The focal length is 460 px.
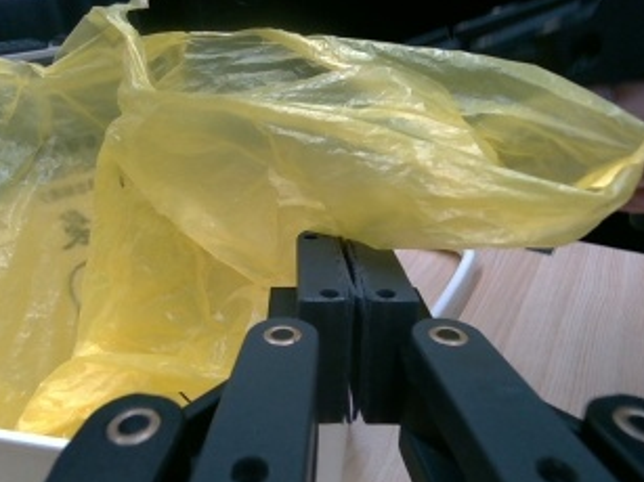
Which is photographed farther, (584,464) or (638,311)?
(638,311)

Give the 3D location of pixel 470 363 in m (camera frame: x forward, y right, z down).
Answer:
(0.067, 0.021, 0.018)

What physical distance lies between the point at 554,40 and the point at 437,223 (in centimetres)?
8.9

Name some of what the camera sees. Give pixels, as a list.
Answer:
- bag (322, 145)

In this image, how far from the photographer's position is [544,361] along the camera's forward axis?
0.295m

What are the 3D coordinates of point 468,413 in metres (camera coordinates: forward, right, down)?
(0.058, 0.018, 0.022)

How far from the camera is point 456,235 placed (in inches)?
3.82

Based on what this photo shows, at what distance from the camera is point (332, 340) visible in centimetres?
8.2

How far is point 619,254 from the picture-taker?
396 millimetres

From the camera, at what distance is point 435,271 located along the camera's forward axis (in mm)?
386

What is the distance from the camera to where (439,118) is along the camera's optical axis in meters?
0.105

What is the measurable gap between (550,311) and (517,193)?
0.281 metres

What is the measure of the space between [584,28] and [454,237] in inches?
3.67

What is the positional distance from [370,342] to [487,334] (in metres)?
0.261

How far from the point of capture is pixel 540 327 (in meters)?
0.322

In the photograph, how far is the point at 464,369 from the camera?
0.066 metres

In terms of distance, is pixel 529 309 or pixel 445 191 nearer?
pixel 445 191

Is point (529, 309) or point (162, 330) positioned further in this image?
point (529, 309)
